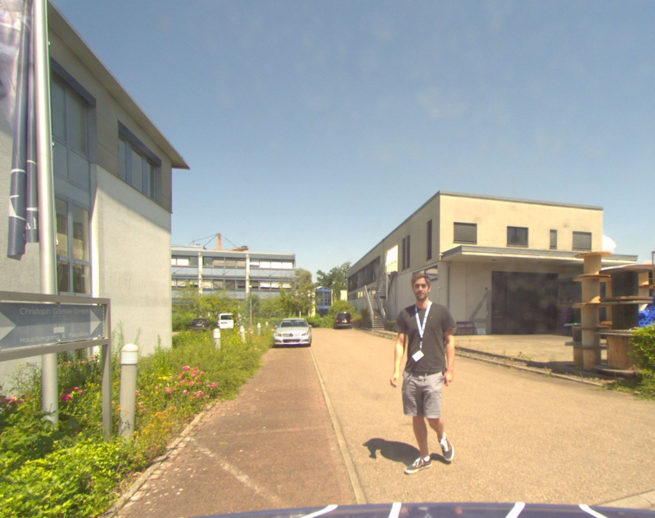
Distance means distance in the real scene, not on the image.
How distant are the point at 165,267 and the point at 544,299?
22.6 m

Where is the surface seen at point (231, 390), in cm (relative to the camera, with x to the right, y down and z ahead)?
(-175, 247, 697)

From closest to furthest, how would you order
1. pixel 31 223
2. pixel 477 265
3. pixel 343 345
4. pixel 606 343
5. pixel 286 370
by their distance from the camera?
pixel 31 223, pixel 606 343, pixel 286 370, pixel 343 345, pixel 477 265

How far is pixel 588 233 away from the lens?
917 inches

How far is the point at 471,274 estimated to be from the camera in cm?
2228

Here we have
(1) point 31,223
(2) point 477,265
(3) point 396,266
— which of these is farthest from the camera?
(3) point 396,266

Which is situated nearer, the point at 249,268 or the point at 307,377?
the point at 307,377

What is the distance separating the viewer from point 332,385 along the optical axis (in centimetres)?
818

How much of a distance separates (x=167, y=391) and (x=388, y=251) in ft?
108

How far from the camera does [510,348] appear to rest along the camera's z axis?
14.1 m

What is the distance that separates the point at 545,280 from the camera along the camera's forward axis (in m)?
23.0

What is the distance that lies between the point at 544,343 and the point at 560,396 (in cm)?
1180

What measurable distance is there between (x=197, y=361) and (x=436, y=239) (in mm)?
18327

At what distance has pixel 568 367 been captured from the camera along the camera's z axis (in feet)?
28.8

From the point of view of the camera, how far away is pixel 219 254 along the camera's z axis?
177ft

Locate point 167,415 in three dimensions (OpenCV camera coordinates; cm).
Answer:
(-233, 234, 564)

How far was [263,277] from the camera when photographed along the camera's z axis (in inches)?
2136

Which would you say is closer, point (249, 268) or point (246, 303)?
point (246, 303)

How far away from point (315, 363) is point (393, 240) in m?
23.8

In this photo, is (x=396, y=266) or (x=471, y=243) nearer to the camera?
(x=471, y=243)

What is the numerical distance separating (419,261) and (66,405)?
2388 cm

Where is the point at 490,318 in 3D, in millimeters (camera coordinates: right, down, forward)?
(10714, 3717, 22007)

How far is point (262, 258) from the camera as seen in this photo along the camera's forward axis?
179 feet
